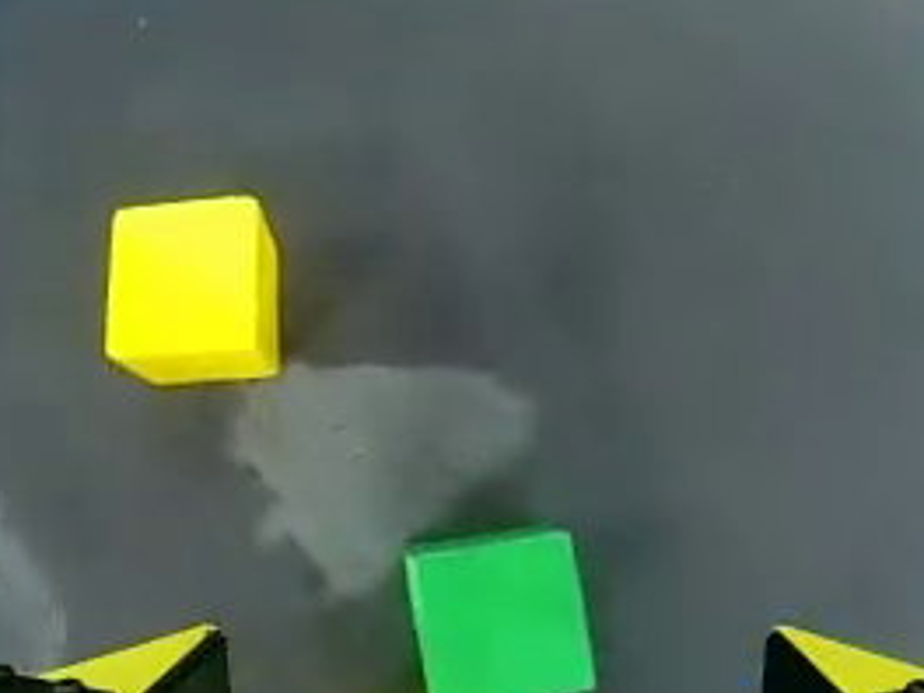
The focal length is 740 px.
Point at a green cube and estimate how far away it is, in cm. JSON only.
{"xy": [495, 600], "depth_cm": 11.9}
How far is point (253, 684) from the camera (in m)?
0.14
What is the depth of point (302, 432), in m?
0.15
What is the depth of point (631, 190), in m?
0.17
